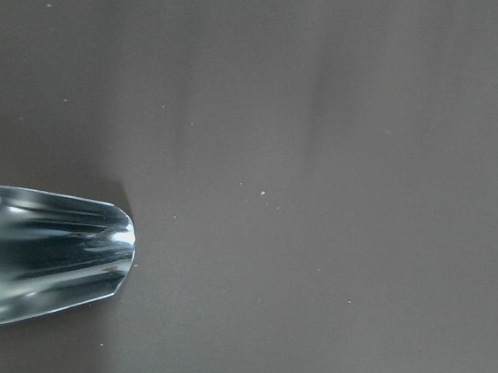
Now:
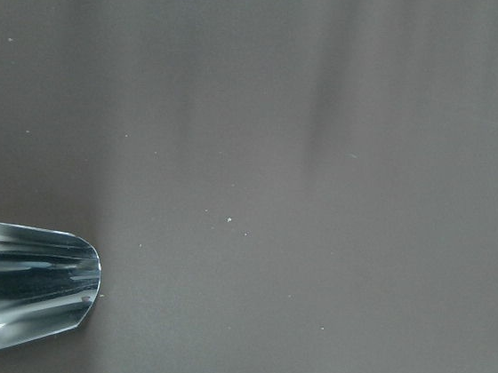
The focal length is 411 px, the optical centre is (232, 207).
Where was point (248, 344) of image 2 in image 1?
[278, 316]
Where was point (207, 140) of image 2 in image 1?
[245, 111]
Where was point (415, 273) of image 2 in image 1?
[445, 249]
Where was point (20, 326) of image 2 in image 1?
[55, 294]
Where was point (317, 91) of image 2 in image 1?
[358, 63]
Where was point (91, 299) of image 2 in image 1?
[126, 269]
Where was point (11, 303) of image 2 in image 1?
[46, 271]
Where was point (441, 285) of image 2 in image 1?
[469, 262]
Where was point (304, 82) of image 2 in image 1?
[345, 52]
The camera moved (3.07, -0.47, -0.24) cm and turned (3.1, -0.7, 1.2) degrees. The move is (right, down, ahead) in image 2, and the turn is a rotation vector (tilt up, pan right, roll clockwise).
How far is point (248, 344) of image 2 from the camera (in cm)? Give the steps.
Match in image 1: (278, 316)
Lens distortion: small
Corrected for the turn = (278, 316) rotated by (-3.1, 0.7, -1.2) degrees = (286, 339)
Disparity in x = 286 - 248 = 38 px
Pixels from centre = 286 - 232 = 54 px
Depth = (focal length * move right - pixels from centre * move ahead) / disparity = (411 * 3.07 - 54 * (-0.24)) / 38 = (1261.77 - (-12.96)) / 38 = 1274.73 / 38 = 33.5 cm
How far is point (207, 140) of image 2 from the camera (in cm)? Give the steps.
Match in image 1: (245, 111)
Lens distortion: small
Corrected for the turn = (245, 111) rotated by (-3.1, 0.7, -1.2) degrees = (248, 134)
Disparity in x = 248 - 207 = 41 px
Pixels from centre = 248 - 232 = 16 px
Depth = (focal length * move right - pixels from centre * move ahead) / disparity = (411 * 3.07 - 16 * (-0.24)) / 41 = (1261.77 - (-3.84)) / 41 = 1265.61 / 41 = 30.9 cm
